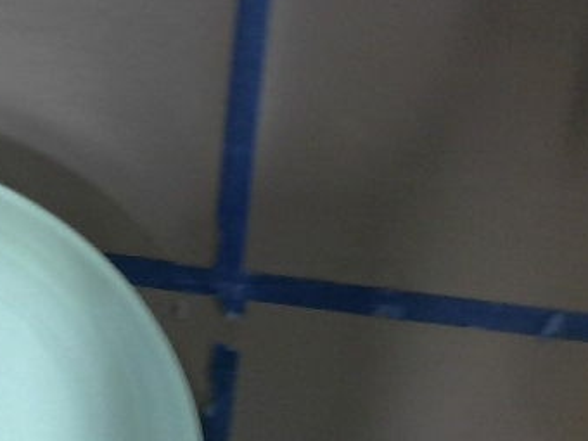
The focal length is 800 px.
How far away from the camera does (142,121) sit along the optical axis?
0.798ft

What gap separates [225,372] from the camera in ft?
0.87

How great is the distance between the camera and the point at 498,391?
27.5 centimetres

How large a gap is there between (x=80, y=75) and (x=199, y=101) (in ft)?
0.12

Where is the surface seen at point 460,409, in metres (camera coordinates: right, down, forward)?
(0.056, 0.064, 0.275)

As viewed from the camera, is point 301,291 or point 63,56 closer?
point 63,56

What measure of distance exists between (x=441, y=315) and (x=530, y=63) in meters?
0.08

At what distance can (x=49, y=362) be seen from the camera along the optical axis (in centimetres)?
25.1

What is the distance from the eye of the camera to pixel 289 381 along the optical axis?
268 millimetres

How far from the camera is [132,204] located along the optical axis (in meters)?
0.25

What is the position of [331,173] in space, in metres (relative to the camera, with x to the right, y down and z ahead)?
(0.011, -0.015, 0.252)

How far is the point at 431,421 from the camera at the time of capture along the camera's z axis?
0.28 m

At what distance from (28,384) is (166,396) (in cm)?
4.8

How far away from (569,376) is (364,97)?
4.61 inches

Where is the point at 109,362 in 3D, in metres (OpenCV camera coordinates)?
(-0.058, 0.045, 0.249)

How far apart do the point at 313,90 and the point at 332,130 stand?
0.044 ft

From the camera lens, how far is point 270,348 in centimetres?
26.5

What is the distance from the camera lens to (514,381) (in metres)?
0.27

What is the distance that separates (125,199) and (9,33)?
0.06 m
